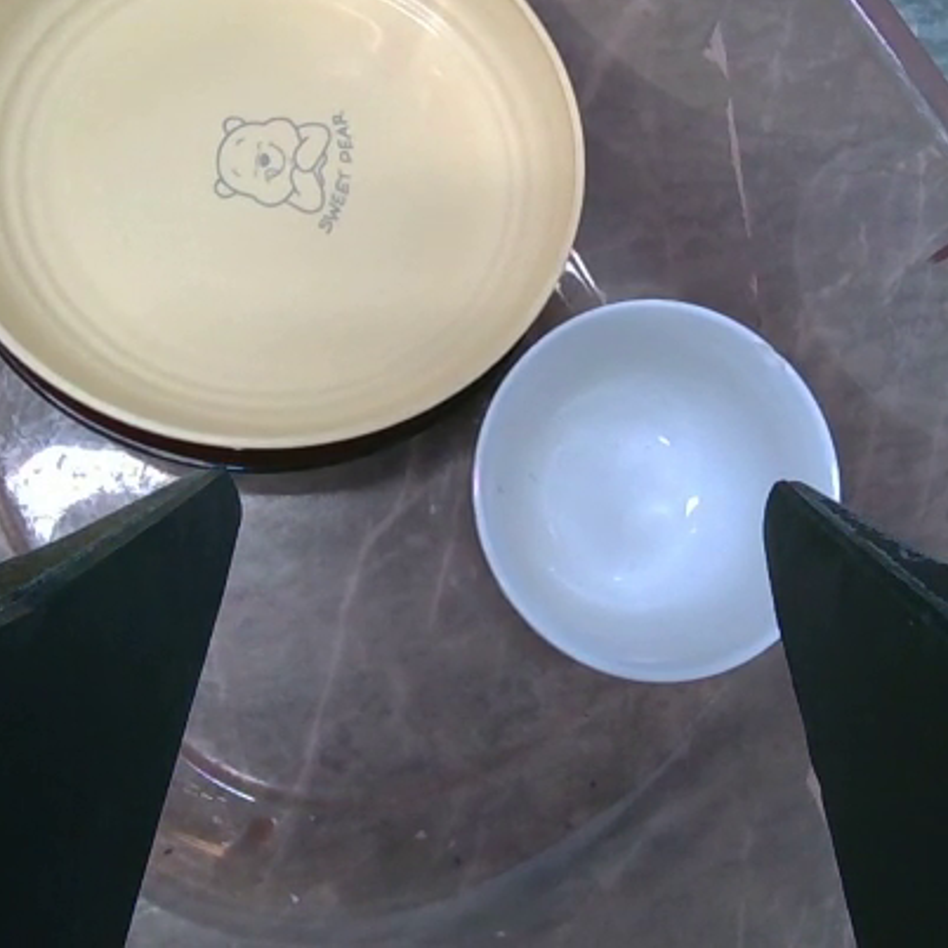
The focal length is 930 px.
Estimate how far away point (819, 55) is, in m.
0.411
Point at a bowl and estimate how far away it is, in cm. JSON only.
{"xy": [640, 435], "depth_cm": 32.0}
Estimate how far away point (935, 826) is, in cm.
8.6
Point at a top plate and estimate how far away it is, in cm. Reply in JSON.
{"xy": [251, 152], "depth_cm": 30.7}
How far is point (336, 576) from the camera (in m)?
0.323
